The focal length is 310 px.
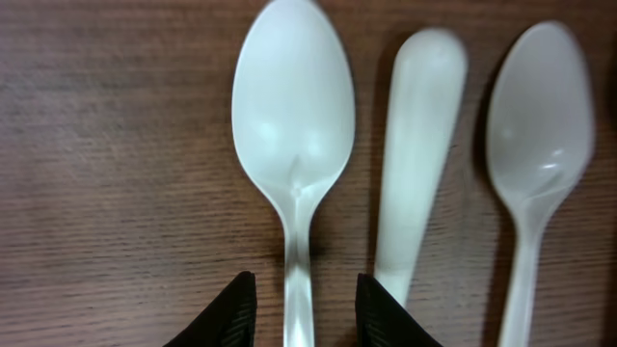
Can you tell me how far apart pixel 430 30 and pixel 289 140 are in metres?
0.06

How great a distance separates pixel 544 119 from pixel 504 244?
0.05 meters

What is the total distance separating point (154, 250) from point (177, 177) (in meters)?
0.03

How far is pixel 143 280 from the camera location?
10.6cm

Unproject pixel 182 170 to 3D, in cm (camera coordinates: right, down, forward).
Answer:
(-3.9, -0.1, 9.9)

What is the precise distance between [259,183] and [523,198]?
0.298 ft

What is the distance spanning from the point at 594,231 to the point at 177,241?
0.16 m

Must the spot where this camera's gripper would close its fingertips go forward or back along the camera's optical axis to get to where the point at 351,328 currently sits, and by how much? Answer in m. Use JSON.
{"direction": "forward", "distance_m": 0.023}

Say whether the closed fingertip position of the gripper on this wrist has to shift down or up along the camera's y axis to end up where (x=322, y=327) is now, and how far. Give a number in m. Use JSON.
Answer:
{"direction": "down", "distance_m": 0.023}

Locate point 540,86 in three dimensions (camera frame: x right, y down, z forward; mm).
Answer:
(77, -28, 102)

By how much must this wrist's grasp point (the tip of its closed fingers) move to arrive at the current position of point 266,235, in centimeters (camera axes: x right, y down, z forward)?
(-1.3, -1.3, 1.2)

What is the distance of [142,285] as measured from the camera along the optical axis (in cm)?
10.6

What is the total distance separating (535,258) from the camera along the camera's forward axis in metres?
0.12

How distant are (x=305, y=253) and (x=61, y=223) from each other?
0.259 feet

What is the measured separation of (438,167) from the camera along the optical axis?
0.10 metres

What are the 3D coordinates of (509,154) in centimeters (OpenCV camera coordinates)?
(7.0, -0.6, 10.6)

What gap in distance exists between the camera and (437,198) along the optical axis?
11.1 cm

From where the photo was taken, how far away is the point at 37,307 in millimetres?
104

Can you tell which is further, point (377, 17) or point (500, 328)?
point (500, 328)

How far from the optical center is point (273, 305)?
11.3 centimetres

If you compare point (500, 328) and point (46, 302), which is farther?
point (500, 328)

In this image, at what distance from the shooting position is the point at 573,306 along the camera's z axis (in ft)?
0.42

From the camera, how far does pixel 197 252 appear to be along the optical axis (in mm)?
106

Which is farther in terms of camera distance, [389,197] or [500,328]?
[500,328]

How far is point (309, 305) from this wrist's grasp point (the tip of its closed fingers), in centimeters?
2.0
